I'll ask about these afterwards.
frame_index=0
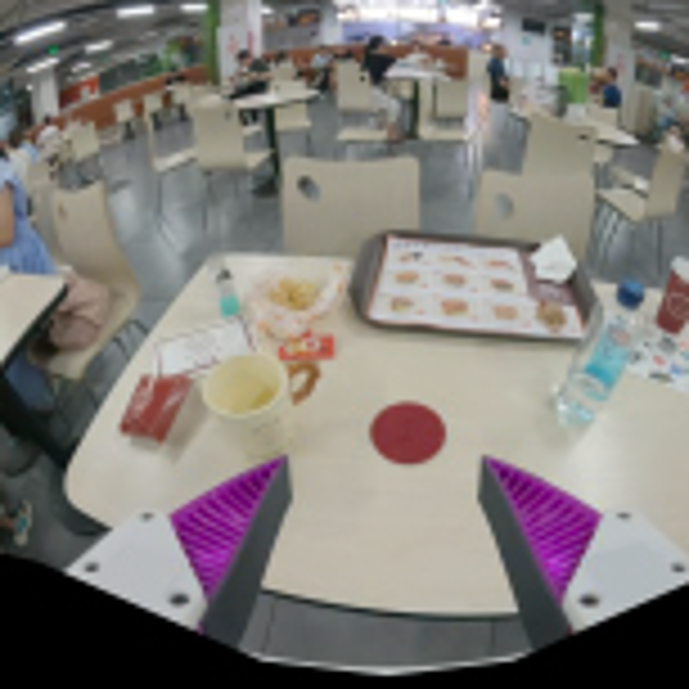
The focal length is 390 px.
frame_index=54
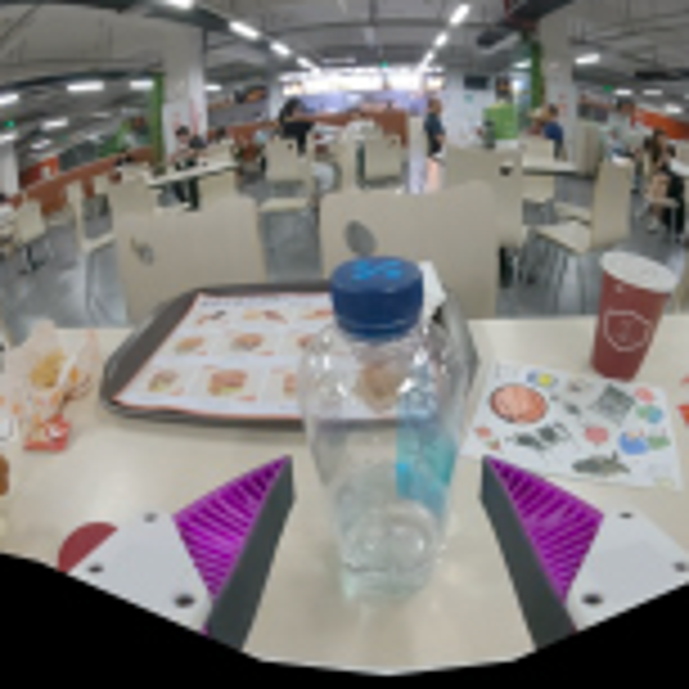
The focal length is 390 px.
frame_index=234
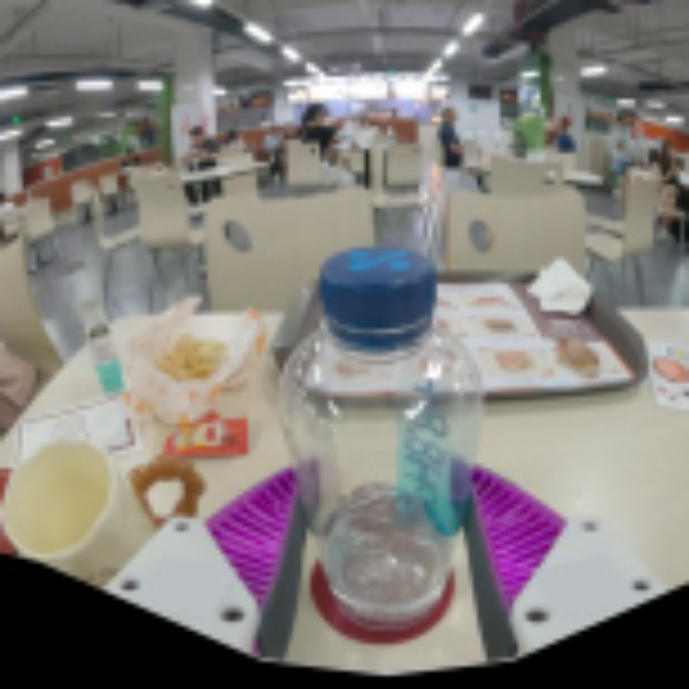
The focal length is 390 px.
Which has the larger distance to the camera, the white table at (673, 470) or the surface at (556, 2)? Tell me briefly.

The more distant is the surface at (556, 2).

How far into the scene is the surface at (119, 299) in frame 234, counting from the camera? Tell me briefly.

268.6 cm or so.

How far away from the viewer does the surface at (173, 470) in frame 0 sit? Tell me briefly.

44.4 cm or so.

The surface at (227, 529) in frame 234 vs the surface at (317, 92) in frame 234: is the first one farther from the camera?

no

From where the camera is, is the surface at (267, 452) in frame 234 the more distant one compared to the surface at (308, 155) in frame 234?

no

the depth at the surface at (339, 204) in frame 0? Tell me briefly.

It's roughly 93.1 cm from the lens.

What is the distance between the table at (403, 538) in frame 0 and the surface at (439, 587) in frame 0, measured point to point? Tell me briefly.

My estimate is 6.8 cm.

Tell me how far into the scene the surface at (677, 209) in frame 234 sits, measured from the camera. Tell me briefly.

About 282.0 cm.

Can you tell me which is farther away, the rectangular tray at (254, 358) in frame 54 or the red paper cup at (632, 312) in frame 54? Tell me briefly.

The farther one is the rectangular tray.

